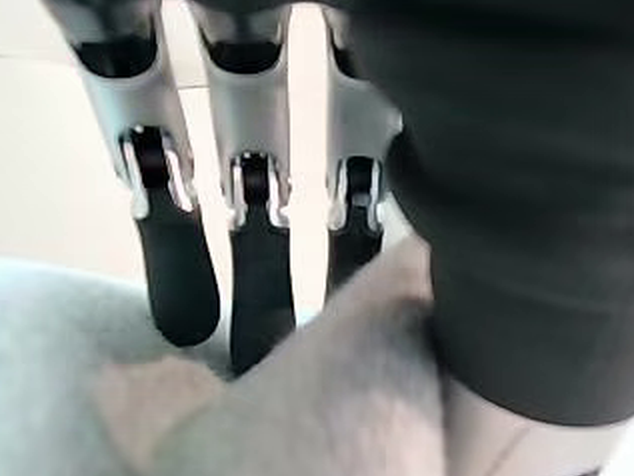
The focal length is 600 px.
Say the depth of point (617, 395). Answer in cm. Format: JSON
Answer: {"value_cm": 7.0}
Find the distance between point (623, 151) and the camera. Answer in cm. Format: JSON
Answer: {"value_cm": 5.7}
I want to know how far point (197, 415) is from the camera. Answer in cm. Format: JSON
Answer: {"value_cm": 9.9}
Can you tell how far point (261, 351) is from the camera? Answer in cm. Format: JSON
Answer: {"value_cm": 13.5}
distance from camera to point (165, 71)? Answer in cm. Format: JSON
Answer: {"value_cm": 12.2}
